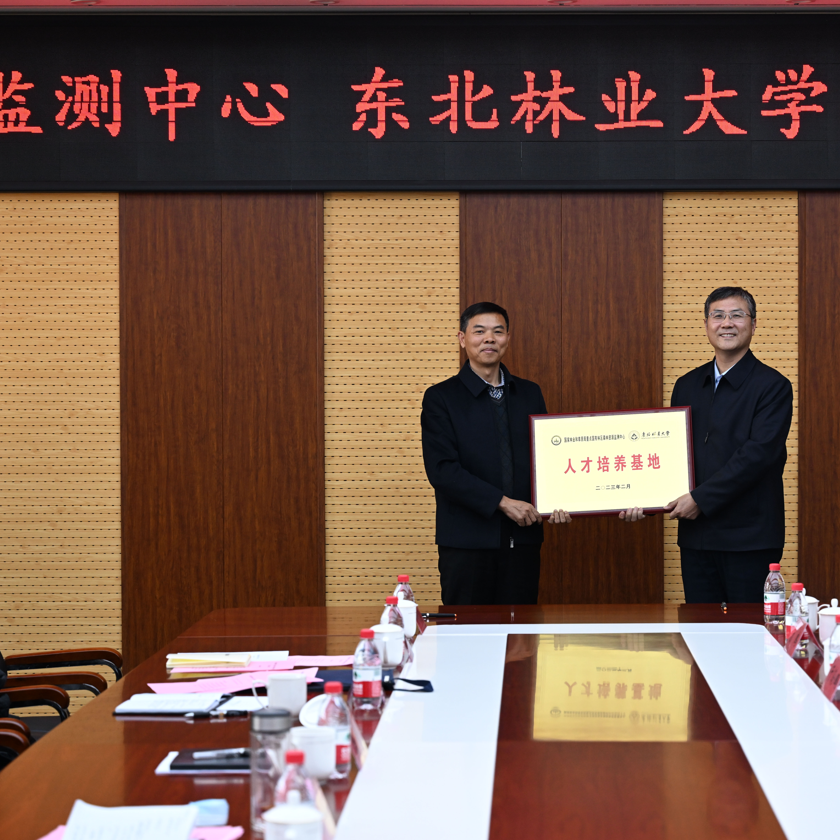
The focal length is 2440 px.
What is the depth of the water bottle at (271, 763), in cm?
404.5
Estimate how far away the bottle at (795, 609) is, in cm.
657.2
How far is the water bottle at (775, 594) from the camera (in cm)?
708.0
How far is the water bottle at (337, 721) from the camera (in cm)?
456.9
